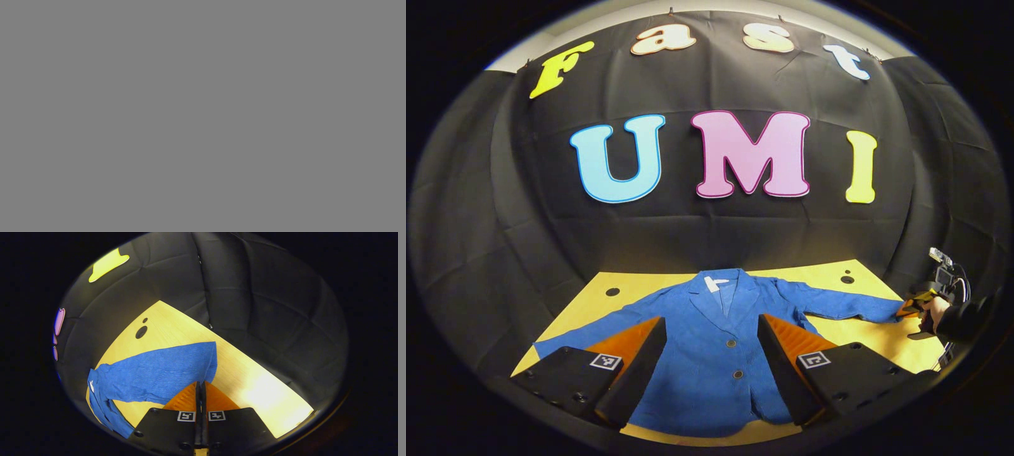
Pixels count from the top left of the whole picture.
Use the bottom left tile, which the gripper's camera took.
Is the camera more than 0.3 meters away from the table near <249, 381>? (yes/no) No.
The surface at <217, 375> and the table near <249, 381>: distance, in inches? 2.1 inches.
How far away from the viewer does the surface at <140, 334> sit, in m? 0.264 meters.
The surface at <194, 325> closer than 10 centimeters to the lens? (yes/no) No.
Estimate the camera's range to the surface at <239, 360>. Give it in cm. 15.6 centimeters.
